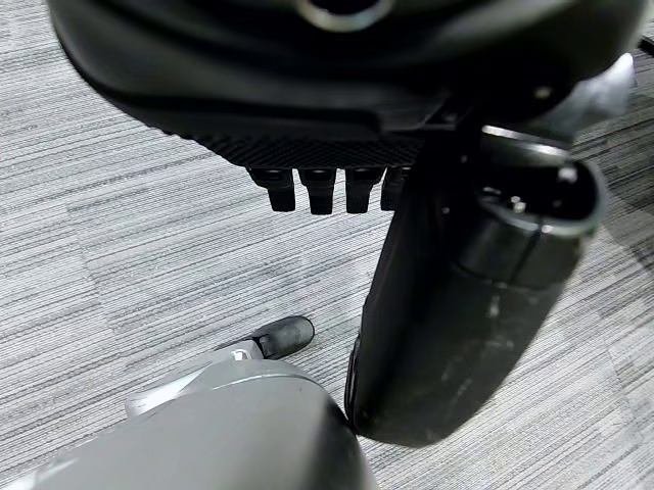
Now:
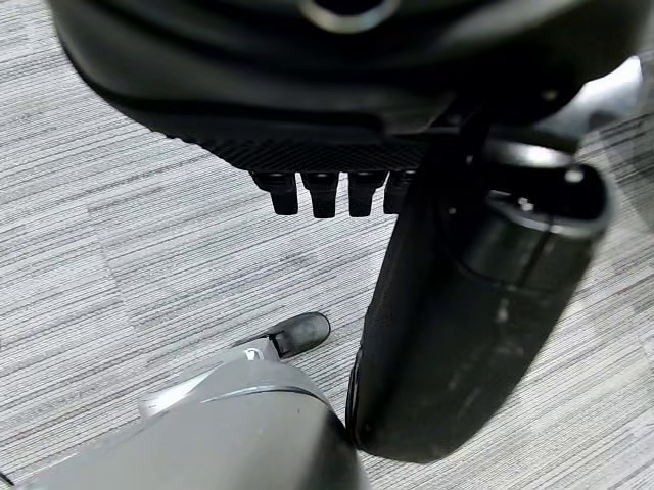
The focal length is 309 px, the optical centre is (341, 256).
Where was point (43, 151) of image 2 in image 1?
[22, 149]
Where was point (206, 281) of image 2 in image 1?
[189, 284]
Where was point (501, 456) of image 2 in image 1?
[478, 457]
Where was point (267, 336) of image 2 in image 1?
[251, 339]
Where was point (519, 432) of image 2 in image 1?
[495, 433]
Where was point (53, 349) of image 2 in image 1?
[26, 352]
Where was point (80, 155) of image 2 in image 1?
[61, 154]
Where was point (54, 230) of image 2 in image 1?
[31, 229]
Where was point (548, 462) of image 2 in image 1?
[522, 462]
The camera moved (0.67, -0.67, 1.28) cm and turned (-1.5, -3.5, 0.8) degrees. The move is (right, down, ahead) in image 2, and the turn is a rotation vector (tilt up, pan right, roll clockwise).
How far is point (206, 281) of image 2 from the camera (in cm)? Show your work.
Match in image 1: (189, 284)
Lens distortion: small
Corrected for the turn = (189, 284) rotated by (1.5, 3.5, -0.8) degrees = (212, 277)
Disparity in x = 212 - 206 = 6 px, too small to triangulate
Depth by eye ~ 59.4 cm
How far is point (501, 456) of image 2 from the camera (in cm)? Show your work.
Match in image 1: (478, 457)
Lens distortion: small
Corrected for the turn = (478, 457) rotated by (1.5, 3.5, -0.8) degrees = (502, 449)
Disparity in y = 449 - 456 = -7 px, too small to triangulate
Depth by eye ~ 60.4 cm
